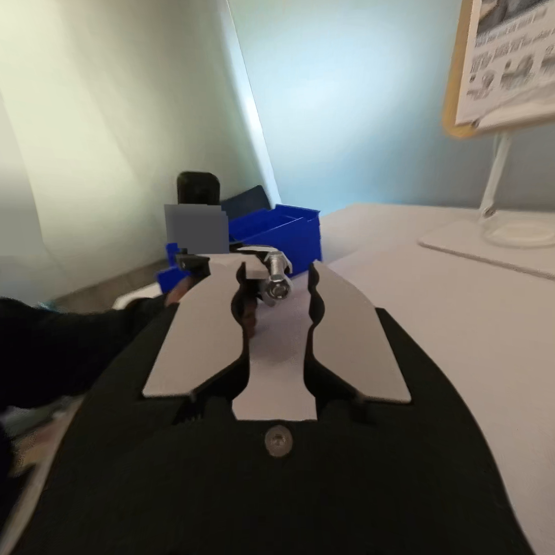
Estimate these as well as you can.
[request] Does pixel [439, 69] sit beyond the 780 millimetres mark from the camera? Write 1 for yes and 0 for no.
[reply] 0
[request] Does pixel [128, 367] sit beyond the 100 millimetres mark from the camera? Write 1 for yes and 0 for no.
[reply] 0
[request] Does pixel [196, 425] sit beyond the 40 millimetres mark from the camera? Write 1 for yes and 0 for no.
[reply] 1
